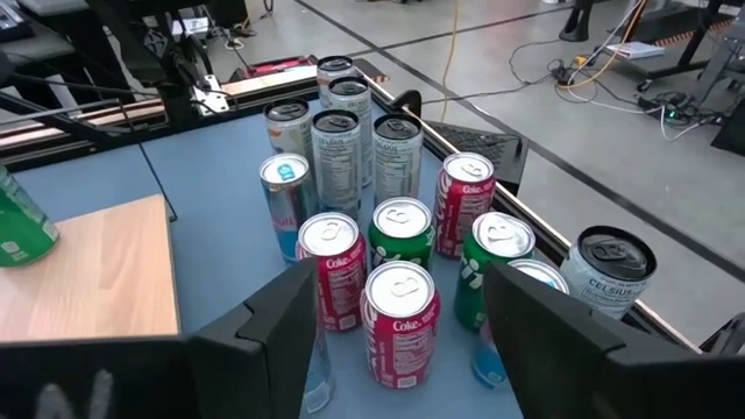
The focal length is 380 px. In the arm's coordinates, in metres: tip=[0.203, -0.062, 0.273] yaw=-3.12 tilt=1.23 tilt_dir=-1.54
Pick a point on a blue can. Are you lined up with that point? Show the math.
Blue can: pixel (288, 184)
Where the gripper would land if lowered straight down: below the picture
Gap right in the picture ≈ -0.106 m
Gap up in the picture ≈ 0.240 m
Picture right, in the arm's axes = (cos(yaw), sin(yaw)) = (cos(-3.12), sin(-3.12)) = (-1.000, -0.022)
Picture up, in the arm's axes = (-sin(yaw), cos(yaw)) = (0.022, -1.000)
Move = gap right × picture right + gap up × picture up = -0.106 × (-1.000, -0.022) + 0.240 × (0.022, -1.000) = (0.111, -0.238) m
Goal = tip + move = (0.203, -0.062) + (0.111, -0.238) = (0.314, -0.300) m
Distance to move = √(0.111² + (-0.238)²) = 0.263 m
Lined up (within 0.02 m)? 0.263 ≥ 0.02, so no
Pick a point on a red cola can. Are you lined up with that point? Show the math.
Red cola can: pixel (330, 238)
Where the gripper would land if lowered straight down: below the picture
Gap right in the picture ≈ -0.057 m
Gap up in the picture ≈ 0.171 m
Picture right, in the arm's axes = (cos(yaw), sin(yaw)) = (cos(-3.12), sin(-3.12)) = (-1.000, -0.022)
Picture up, in the arm's axes = (-sin(yaw), cos(yaw)) = (0.022, -1.000)
Move = gap right × picture right + gap up × picture up = -0.057 × (-1.000, -0.022) + 0.171 × (0.022, -1.000) = (0.061, -0.170) m
Goal = tip + move = (0.203, -0.062) + (0.061, -0.170) = (0.264, -0.232) m
Distance to move = √(0.061² + (-0.170)²) = 0.181 m
Lined up (within 0.02 m)? 0.181 ≥ 0.02, so no
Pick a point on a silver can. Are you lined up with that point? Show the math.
Silver can: pixel (334, 132)
Where the gripper would land if lowered straight down: below the picture
Gap right in the picture ≈ -0.062 m
Gap up in the picture ≈ 0.301 m
Picture right, in the arm's axes = (cos(yaw), sin(yaw)) = (cos(-3.12), sin(-3.12)) = (-1.000, -0.022)
Picture up, in the arm's axes = (-sin(yaw), cos(yaw)) = (0.022, -1.000)
Move = gap right × picture right + gap up × picture up = -0.062 × (-1.000, -0.022) + 0.301 × (0.022, -1.000) = (0.069, -0.300) m
Goal = tip + move = (0.203, -0.062) + (0.069, -0.300) = (0.272, -0.362) m
Distance to move = √(0.069² + (-0.300)²) = 0.308 m
Lined up (within 0.02 m)? 0.308 ≥ 0.02, so no
